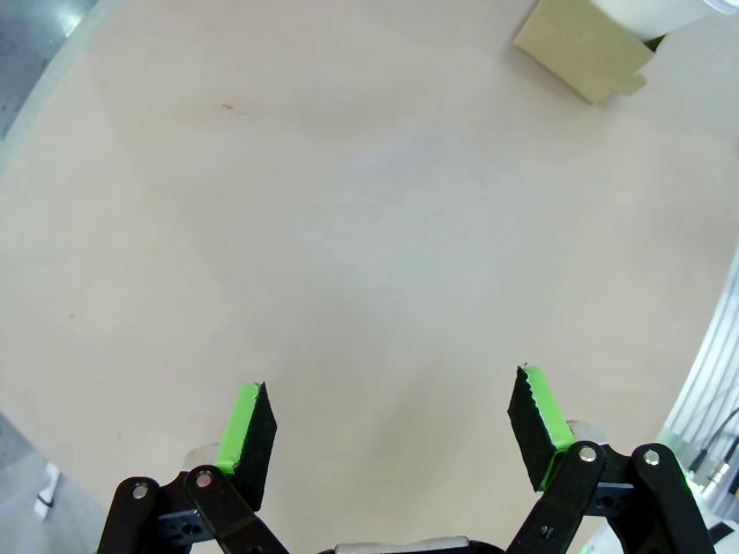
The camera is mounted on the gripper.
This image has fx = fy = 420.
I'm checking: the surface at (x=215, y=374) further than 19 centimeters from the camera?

yes

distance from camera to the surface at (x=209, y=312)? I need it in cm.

27.3 centimeters

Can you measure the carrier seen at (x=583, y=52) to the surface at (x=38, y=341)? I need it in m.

0.476 meters

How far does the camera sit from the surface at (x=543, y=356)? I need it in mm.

281 millimeters

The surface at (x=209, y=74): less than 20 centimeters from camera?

no

